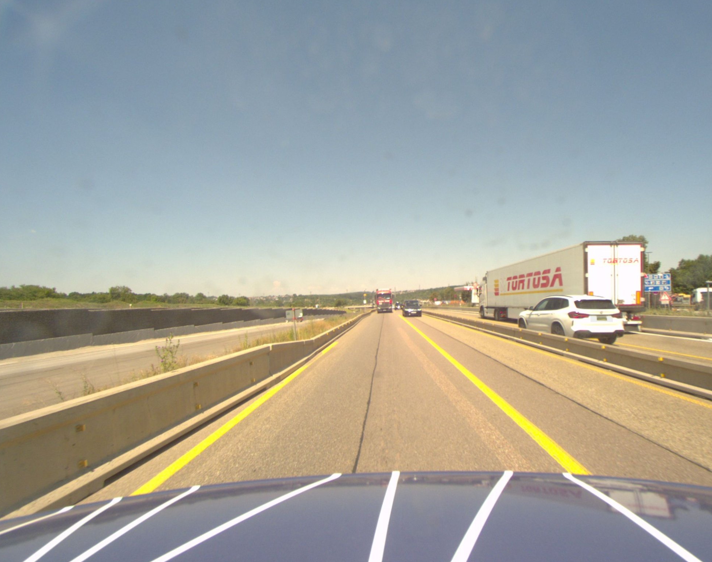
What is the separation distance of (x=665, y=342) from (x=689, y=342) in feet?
2.73

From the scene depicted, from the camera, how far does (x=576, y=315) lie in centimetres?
937

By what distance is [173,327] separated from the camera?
57.1 meters

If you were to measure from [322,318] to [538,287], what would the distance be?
25.5 metres

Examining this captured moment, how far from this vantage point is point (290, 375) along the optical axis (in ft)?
25.3

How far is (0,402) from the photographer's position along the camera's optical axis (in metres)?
14.6

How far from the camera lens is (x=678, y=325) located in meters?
11.7

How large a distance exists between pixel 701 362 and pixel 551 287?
838 centimetres

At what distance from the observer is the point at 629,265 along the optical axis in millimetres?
12199

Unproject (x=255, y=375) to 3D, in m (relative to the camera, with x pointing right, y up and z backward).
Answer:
(-1.77, -1.72, -6.19)

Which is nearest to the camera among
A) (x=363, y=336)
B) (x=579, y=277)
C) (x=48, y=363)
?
(x=579, y=277)

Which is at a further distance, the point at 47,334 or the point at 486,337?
the point at 47,334

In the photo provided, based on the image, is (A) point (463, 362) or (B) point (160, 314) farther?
(B) point (160, 314)

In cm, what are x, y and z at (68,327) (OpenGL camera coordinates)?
(-3102, -528, -4048)

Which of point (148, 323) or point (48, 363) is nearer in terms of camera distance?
point (48, 363)

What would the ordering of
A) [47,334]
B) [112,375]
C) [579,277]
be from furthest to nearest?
[47,334] > [112,375] > [579,277]

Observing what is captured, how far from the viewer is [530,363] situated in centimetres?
823

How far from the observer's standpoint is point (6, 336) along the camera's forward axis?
3459 centimetres

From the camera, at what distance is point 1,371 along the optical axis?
24.6 metres

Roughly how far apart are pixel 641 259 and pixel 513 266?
347 inches

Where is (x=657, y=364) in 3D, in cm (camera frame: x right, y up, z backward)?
(789, -217, -764)

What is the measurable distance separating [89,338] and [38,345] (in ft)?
18.0

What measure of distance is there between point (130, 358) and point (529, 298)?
95.5ft
